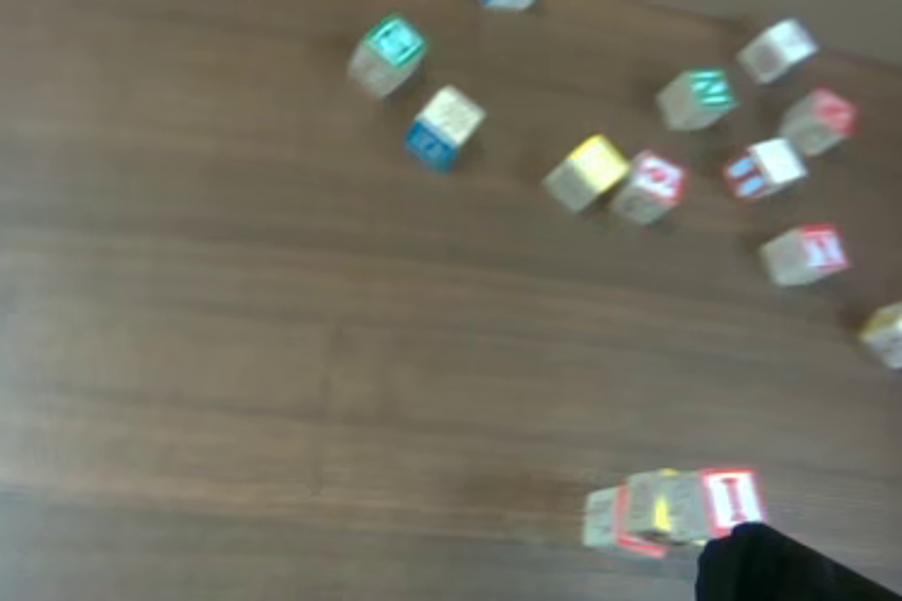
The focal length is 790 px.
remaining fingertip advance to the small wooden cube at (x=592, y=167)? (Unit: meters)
Around 0.385 m

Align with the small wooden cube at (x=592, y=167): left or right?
Right

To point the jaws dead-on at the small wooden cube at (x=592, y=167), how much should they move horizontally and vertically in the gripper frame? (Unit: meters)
Right: 0.148 m, then down: 0.071 m

